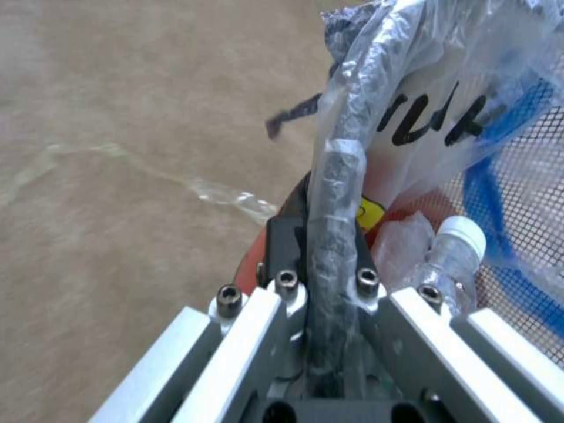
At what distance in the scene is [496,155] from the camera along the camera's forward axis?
0.172 meters

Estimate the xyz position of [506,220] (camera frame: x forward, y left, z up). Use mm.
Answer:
(189, -149, -5)

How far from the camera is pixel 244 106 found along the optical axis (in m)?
0.733

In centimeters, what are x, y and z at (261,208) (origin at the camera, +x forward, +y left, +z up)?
(62.2, 4.2, 0.4)

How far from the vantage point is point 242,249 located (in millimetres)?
566

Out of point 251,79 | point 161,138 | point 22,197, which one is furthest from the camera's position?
point 251,79

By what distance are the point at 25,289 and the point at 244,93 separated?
0.537 meters

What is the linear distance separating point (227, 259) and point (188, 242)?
0.249ft

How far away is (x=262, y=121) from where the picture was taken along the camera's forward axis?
2.384 feet

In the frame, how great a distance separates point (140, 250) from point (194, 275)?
99 millimetres

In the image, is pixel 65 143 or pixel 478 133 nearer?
pixel 478 133

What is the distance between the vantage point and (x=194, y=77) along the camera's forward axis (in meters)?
0.718

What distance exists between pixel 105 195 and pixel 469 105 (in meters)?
0.567

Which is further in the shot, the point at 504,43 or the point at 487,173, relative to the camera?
the point at 487,173

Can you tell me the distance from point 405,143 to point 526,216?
3.92 inches

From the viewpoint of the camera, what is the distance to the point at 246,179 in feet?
2.102

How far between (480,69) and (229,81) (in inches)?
27.23

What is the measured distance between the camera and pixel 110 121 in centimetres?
59.1

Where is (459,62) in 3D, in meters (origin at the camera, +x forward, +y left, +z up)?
(0.127, -0.080, 0.050)

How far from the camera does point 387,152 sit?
0.503 ft

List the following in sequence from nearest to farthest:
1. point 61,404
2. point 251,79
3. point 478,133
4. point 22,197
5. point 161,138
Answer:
point 478,133, point 61,404, point 22,197, point 161,138, point 251,79

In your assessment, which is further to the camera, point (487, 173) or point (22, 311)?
point (22, 311)

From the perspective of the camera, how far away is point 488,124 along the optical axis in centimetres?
15.4
